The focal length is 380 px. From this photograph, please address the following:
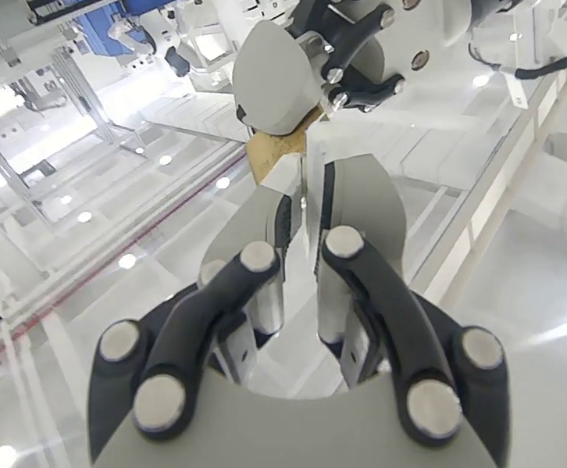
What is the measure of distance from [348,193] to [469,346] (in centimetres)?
4.4

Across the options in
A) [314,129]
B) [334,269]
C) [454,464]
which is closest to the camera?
[454,464]

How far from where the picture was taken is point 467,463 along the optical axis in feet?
0.194

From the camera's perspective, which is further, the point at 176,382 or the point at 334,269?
the point at 334,269

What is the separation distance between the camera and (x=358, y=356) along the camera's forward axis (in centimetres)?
9.0

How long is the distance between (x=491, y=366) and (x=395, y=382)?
1.8cm

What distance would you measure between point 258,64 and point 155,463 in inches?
5.80

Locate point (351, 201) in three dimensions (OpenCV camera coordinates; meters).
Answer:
(0.019, -0.009, 0.100)

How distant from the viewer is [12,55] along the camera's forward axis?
2435mm

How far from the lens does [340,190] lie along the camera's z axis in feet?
0.329

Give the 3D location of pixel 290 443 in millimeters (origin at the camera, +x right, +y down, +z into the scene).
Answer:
(1, 31, 63)

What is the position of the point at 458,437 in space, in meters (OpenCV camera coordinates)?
(0.027, 0.030, 0.062)

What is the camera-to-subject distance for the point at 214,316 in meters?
0.080

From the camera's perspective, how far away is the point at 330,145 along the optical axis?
10.4 centimetres

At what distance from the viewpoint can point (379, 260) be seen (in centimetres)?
8.7

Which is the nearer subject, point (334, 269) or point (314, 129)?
point (334, 269)

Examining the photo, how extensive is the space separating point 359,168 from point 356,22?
0.082 m

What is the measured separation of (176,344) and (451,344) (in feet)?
0.171

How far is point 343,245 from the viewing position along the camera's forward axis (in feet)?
0.289

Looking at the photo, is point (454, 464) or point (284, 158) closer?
point (454, 464)

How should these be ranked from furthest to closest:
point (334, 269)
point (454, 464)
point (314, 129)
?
point (314, 129)
point (334, 269)
point (454, 464)

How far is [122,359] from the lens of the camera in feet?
0.245

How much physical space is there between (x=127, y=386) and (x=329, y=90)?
147 millimetres
